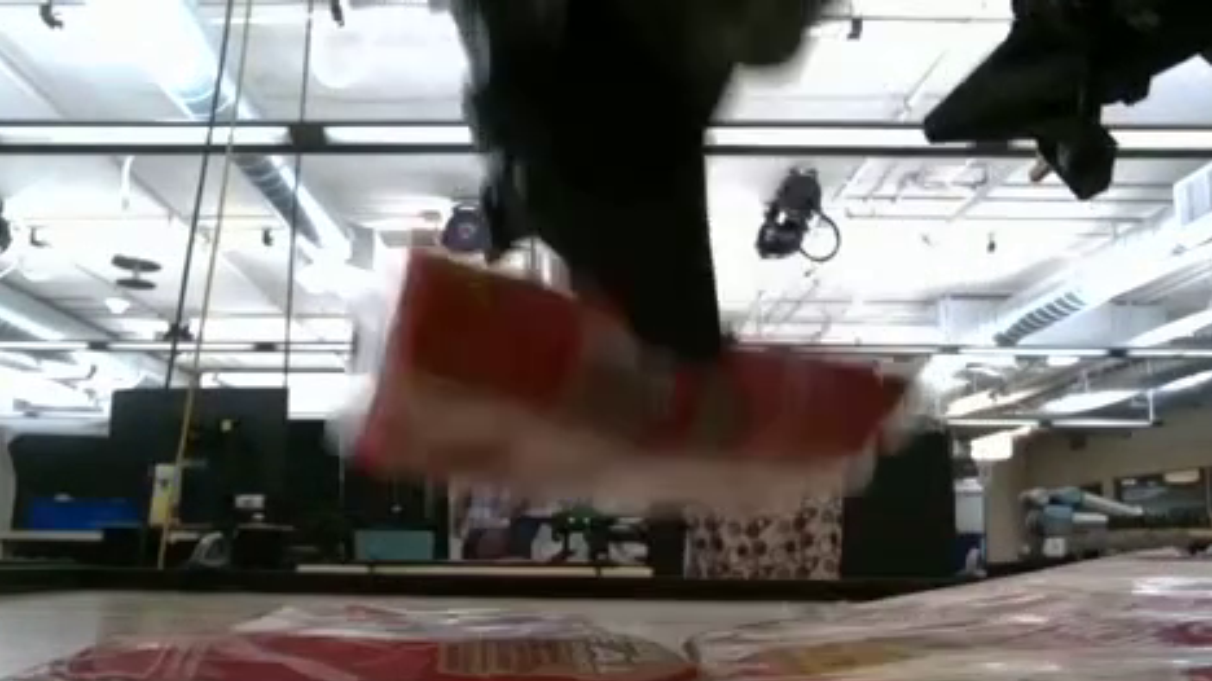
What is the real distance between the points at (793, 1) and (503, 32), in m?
0.091
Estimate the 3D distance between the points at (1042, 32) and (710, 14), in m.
0.292
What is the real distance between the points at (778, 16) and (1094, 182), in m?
0.346
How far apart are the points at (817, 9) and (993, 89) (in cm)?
25.8
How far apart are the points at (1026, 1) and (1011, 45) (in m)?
0.021
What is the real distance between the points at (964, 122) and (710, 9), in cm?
28.9
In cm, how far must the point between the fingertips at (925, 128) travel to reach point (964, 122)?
2.0
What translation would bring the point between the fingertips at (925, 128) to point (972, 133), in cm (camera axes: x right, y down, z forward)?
2.2, 0.6, -0.7
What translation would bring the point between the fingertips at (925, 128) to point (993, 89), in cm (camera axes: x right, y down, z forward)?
2.3, -0.9, -2.8
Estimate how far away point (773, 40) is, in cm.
26.5
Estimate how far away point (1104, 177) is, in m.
0.490
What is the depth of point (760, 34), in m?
0.263
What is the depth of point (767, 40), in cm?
26.5
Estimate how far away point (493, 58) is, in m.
0.227
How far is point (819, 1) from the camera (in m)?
0.247
